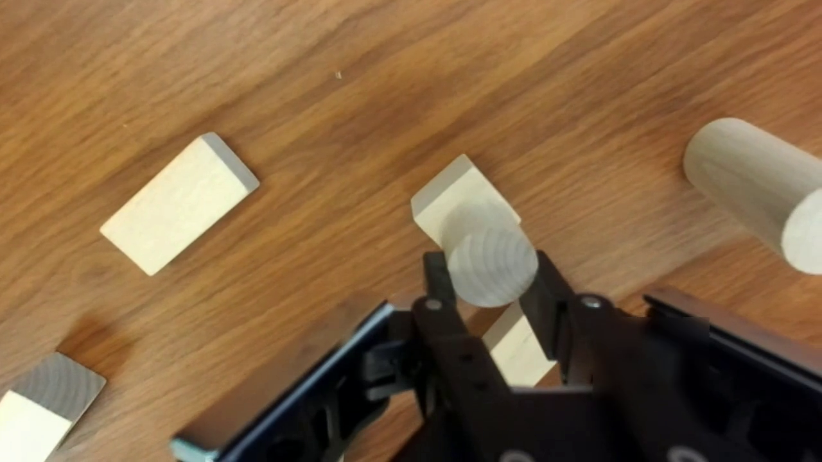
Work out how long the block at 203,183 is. 61 mm
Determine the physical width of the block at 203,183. 28 mm
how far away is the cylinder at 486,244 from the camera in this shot 149 mm
